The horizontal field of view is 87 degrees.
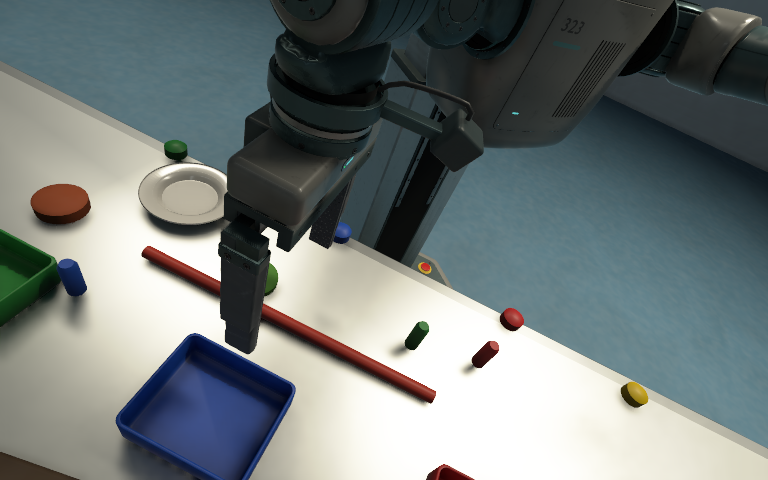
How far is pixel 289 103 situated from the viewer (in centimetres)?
21.4

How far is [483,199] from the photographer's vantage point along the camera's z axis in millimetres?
2213

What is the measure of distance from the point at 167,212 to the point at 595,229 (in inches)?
94.35

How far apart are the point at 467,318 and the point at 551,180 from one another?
233.6 centimetres

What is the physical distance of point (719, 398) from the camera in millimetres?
1743

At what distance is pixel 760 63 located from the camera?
576 millimetres

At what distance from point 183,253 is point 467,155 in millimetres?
353

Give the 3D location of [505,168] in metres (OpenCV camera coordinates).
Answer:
(0.755, -0.444, 2.509)

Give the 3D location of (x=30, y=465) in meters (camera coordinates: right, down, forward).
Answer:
(-0.253, 0.161, 0.289)

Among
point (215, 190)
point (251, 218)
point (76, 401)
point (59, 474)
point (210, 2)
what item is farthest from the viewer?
point (210, 2)

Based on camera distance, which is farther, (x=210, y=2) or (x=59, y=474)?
(x=210, y=2)

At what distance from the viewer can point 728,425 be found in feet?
5.434

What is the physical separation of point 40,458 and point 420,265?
1.138 m

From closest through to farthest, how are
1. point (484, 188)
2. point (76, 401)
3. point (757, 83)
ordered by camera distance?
1. point (76, 401)
2. point (757, 83)
3. point (484, 188)

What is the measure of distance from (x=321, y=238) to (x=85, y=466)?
0.262m

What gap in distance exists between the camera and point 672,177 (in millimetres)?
3198

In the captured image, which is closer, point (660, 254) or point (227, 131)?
point (227, 131)

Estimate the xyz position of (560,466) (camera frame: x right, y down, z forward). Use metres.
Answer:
(0.182, 0.233, 0.416)

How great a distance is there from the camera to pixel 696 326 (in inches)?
79.83

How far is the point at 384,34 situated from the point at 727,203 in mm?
4034

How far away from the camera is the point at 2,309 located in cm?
34.0

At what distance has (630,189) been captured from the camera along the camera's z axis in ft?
9.297

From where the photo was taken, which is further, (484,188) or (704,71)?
(484,188)
